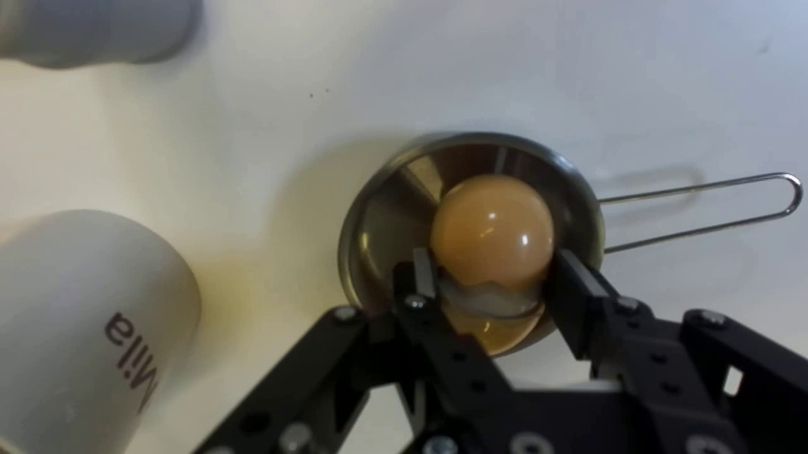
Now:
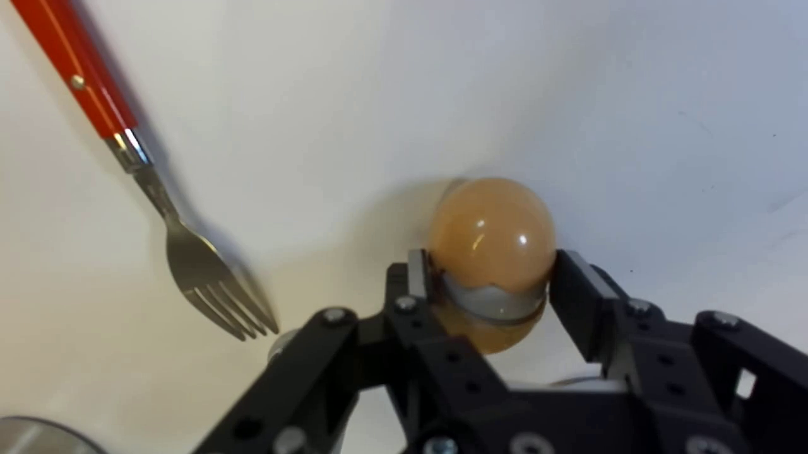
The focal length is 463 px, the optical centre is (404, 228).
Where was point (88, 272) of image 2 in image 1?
out of view
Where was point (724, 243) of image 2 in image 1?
out of view
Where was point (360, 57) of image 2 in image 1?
out of view
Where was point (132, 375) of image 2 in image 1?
out of view
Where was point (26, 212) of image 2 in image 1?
out of view
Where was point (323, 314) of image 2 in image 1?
on the gripper
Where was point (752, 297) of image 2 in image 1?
[697, 64]
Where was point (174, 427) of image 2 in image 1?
out of view
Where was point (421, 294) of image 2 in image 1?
on the gripper
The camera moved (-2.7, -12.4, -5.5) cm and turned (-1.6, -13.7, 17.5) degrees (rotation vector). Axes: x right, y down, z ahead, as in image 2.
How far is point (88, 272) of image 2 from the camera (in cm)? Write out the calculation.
Match in image 1: out of view, so can't triangulate
Depth by eye ~ 20.5 cm
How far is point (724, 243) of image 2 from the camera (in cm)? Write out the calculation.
Match in image 1: out of view, so can't triangulate
Depth by eye ~ 17.8 cm
